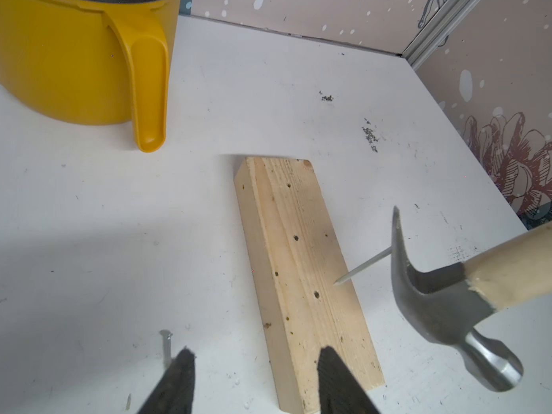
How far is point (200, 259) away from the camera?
234mm

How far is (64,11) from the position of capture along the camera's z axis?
0.152m

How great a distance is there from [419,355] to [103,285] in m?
0.314

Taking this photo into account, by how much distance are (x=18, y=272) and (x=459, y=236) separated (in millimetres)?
525

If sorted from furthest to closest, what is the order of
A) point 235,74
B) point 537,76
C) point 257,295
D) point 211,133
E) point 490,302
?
point 537,76, point 235,74, point 211,133, point 257,295, point 490,302

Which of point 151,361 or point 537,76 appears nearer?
point 151,361

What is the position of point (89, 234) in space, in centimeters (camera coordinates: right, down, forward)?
(-15.1, 2.1, 20.3)

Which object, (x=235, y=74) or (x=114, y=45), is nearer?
(x=114, y=45)

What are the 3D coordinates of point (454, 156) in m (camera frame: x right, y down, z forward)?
(0.342, -0.091, 0.546)

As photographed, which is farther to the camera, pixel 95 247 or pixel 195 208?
pixel 195 208

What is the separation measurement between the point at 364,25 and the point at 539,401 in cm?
64.9

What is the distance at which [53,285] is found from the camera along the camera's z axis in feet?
0.587

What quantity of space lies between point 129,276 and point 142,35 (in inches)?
6.39

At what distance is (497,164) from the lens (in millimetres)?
614

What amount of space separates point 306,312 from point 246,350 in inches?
2.31

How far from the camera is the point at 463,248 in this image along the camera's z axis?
41.9cm

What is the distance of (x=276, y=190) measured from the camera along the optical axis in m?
0.256

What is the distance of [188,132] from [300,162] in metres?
0.128

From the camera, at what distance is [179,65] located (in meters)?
0.333

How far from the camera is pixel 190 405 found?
0.284 feet

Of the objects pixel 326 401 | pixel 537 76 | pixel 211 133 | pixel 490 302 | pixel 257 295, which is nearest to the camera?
pixel 326 401

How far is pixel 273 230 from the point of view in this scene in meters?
0.235

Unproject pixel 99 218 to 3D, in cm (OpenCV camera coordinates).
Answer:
(-14.8, 0.9, 21.2)
